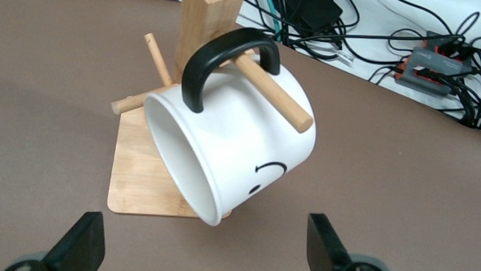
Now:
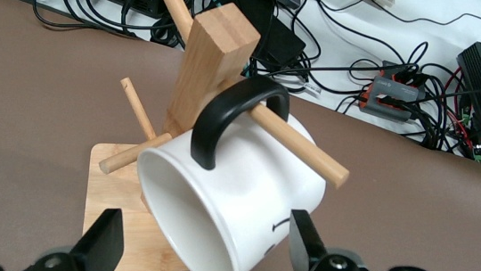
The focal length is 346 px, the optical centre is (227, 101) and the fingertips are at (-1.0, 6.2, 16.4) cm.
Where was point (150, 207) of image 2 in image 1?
[158, 148]
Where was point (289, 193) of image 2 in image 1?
[273, 142]
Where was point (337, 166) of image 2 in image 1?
[301, 112]
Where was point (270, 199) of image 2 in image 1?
[255, 146]
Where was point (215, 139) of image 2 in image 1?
[200, 84]
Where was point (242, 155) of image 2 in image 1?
[229, 103]
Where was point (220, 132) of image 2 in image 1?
[205, 78]
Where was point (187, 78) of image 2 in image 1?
[185, 29]
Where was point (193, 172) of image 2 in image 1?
[182, 114]
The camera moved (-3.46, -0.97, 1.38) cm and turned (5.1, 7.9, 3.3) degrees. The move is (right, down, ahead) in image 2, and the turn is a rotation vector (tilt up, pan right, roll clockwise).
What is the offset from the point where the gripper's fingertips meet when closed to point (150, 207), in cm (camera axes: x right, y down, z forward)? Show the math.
Match in image 1: (158, 148)
Lens distortion: small
Without the rotation = (158, 148) rotated by (-5.1, -7.9, -3.3) degrees = (109, 188)
Shift in x = 109 - 150 = -41 px
Pixels from centre = 109 - 227 = -118 px
Depth = (focal length * move right - pixels from centre * move ahead) / shift = (346 * (-3.46) - (-118) * 1.38) / (-41) = (-1197.16 - (-162.84)) / (-41) = -1034.32 / (-41) = 25.2 cm
Right of the camera = (x - centre x) * depth / focal length = (150 - 227) * 25.2 / 346 = -5.6 cm
Down from the camera = (y - centre y) * depth / focal length = (207 - 101) * 25.2 / 346 = 7.7 cm
From the fingertips = (right, down, depth) - fingertips = (-5.6, 7.7, 25.2) - (-1.0, 6.2, 16.4) = (-4.6, 1.5, 8.8) cm
Between the fingers? no
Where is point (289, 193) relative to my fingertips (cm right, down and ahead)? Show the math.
Match in image 1: (273, 142)
Lens distortion: small
Without the rotation = (273, 142) rotated by (-5.1, -7.9, -3.3) degrees = (229, 172)
Shift in x = 229 - 289 = -60 px
Pixels from centre = 229 - 227 = 2 px
Depth = (focal length * move right - pixels from centre * move ahead) / shift = (346 * (-3.46) - 2 * 1.38) / (-60) = (-1197.16 - 2.76) / (-60) = -1199.92 / (-60) = 20.0 cm
Right of the camera = (x - centre x) * depth / focal length = (289 - 227) * 20.0 / 346 = 3.6 cm
Down from the camera = (y - centre y) * depth / focal length = (193 - 101) * 20.0 / 346 = 5.3 cm
From the fingertips = (right, down, depth) - fingertips = (3.6, 5.3, 20.0) - (-1.0, 6.2, 16.4) = (4.6, -0.9, 3.6) cm
Between the fingers? no
